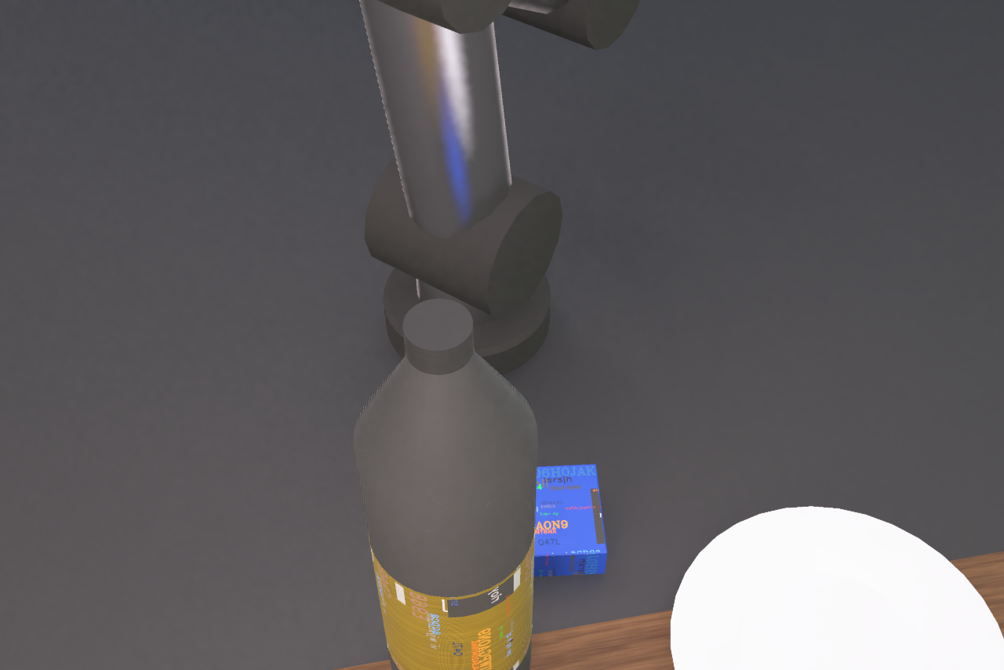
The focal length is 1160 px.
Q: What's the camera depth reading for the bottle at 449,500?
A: Approximately 52.0 cm.
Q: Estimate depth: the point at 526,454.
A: Around 53.7 cm.
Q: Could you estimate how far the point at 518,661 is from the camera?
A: Estimated at 67.4 cm.
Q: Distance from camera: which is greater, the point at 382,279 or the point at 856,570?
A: The point at 382,279 is the more distant one.
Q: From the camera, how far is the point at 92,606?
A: Depth: 75.1 cm.
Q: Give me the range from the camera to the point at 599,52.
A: It's about 115.4 cm away.
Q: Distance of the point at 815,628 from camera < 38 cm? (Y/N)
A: N
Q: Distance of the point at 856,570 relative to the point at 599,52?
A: The distance is about 60.5 cm.
